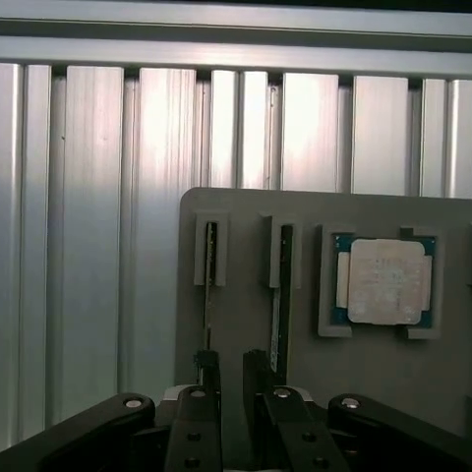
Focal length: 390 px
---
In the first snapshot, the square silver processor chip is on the right.
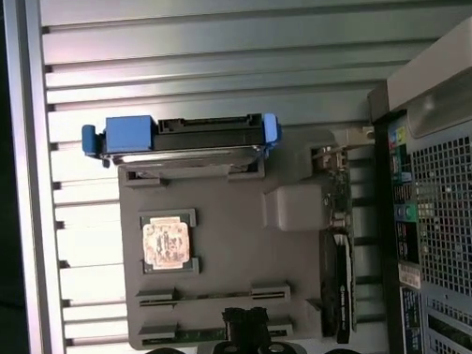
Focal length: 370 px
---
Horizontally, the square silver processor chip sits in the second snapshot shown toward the left.
